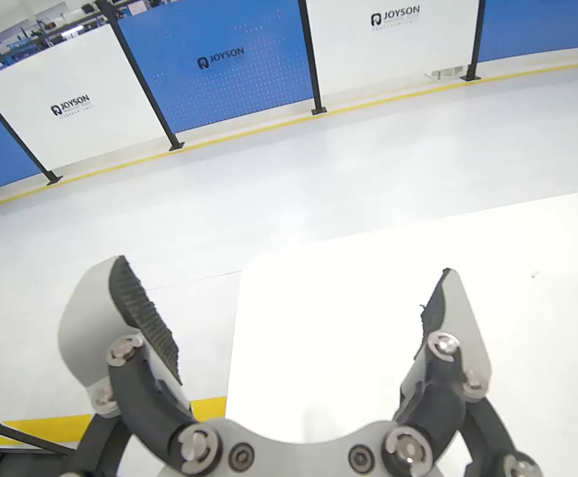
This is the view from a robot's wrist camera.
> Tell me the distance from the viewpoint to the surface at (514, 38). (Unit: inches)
91.1 in
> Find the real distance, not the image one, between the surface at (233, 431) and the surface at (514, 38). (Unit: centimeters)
345.7 cm
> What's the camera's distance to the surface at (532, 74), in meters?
2.427 m
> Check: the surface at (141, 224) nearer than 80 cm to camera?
no
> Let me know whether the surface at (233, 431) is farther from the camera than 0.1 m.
no
